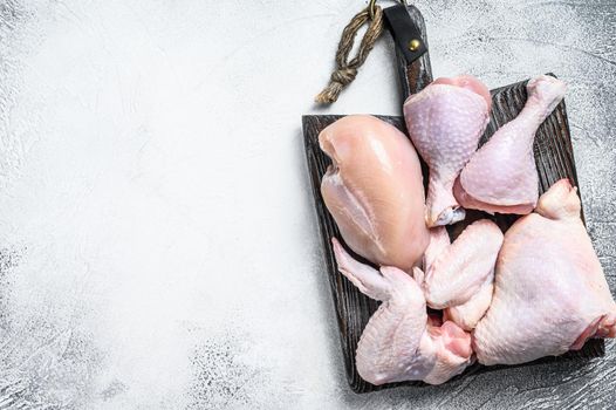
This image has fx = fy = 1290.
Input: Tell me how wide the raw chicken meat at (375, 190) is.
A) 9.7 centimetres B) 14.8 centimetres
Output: A
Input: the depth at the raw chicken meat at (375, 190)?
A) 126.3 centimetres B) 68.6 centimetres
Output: A
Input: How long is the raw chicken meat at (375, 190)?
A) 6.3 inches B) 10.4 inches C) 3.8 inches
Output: A
